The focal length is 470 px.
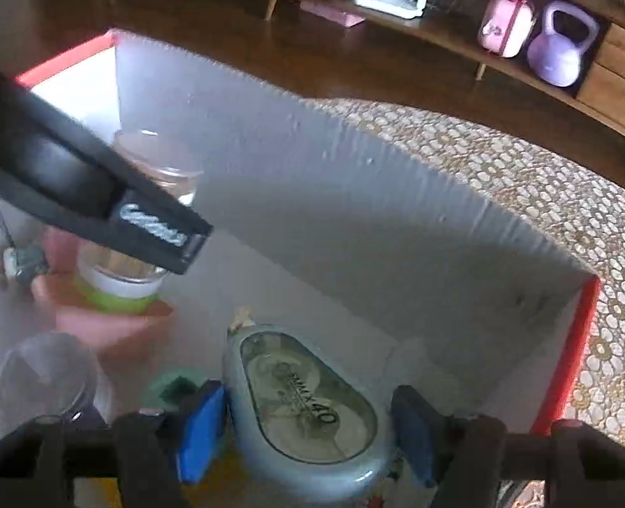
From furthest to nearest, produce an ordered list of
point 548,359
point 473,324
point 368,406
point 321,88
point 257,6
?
point 257,6, point 321,88, point 473,324, point 548,359, point 368,406

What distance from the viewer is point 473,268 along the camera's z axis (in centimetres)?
19.7

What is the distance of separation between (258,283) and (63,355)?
5.11 inches

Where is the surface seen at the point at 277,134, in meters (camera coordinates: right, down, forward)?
(-0.017, -0.057, 0.222)

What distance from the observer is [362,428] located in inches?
4.48

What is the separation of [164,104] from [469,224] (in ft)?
0.580

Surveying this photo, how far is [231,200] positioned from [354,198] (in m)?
0.082

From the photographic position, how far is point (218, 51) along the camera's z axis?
1445 mm

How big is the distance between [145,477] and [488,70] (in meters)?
1.849

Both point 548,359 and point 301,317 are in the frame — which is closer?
point 548,359

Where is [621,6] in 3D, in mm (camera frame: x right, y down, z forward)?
(1038, -857, 1194)

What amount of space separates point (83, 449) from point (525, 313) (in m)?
0.177

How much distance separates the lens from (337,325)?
10.00 inches

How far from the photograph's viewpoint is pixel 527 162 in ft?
1.296

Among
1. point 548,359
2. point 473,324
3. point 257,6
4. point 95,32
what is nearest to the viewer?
point 548,359

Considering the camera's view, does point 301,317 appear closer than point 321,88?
Yes

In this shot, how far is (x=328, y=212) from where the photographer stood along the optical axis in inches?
9.09

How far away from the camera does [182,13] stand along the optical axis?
163.1 centimetres

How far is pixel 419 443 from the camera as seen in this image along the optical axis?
9.6 cm

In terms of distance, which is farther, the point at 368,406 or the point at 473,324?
the point at 473,324

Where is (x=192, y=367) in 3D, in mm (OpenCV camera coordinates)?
(-60, 56, 227)

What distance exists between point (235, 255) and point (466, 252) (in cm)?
13.8

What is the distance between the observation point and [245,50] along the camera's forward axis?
145.8 cm
